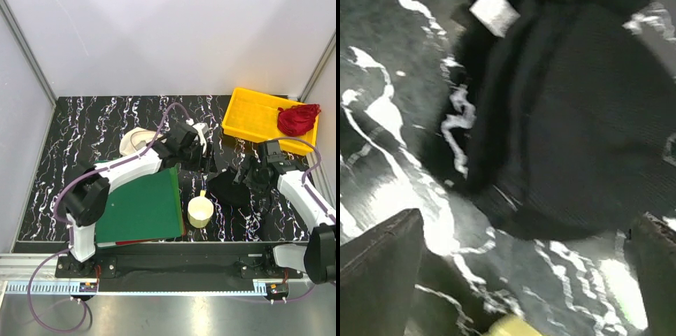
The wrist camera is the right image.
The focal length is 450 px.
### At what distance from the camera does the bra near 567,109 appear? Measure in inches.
Depth: 9.7 inches.

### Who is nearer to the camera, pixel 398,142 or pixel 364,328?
Pixel 364,328 sits closer.

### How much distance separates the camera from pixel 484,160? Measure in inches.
It's roughly 9.6 inches from the lens.

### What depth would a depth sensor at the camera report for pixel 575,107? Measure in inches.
Maybe 9.8 inches.

